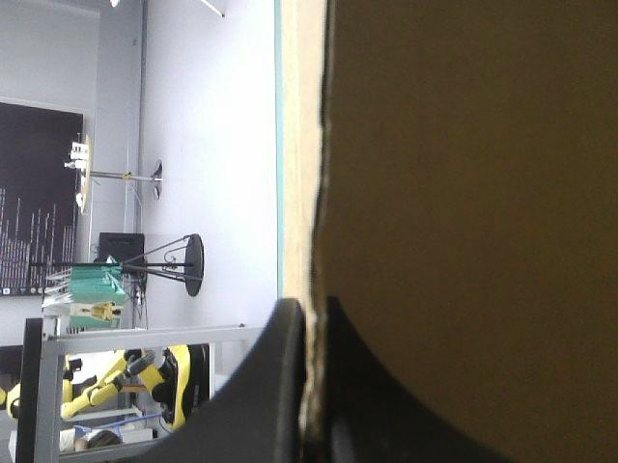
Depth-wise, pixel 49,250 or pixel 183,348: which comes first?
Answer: Pixel 183,348
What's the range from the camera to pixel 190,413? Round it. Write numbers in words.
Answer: Nine feet
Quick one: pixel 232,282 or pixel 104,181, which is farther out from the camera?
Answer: Pixel 104,181
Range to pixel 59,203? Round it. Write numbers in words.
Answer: Fourteen feet
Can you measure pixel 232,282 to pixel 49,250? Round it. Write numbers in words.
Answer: Seven feet
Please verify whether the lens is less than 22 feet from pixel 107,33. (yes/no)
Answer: Yes
